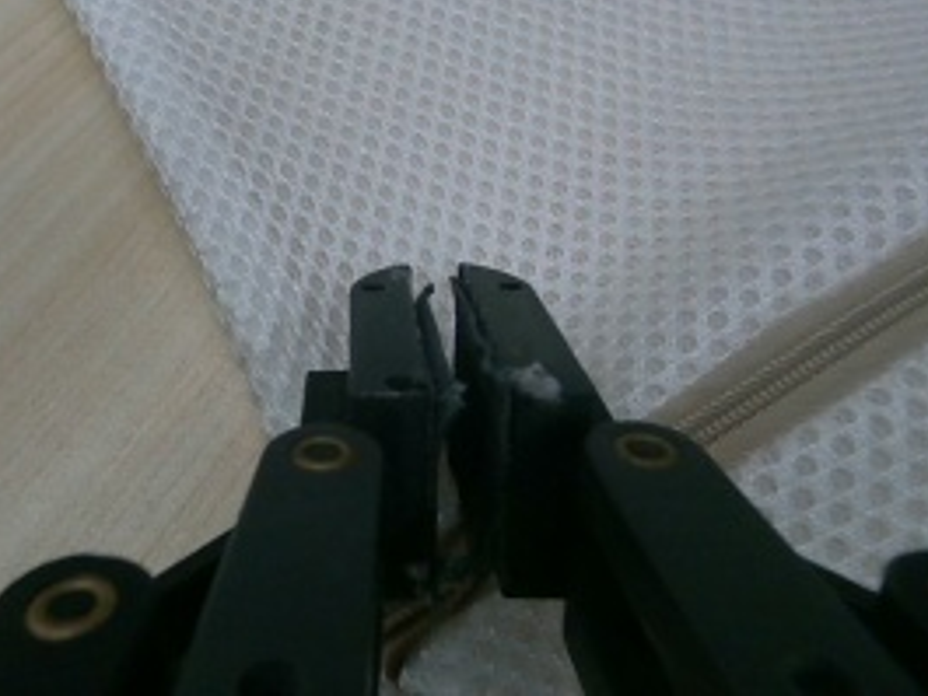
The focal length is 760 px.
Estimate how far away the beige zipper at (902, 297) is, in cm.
9.0
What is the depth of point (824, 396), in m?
0.095
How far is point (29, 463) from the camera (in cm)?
10.7
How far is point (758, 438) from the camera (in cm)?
9.3
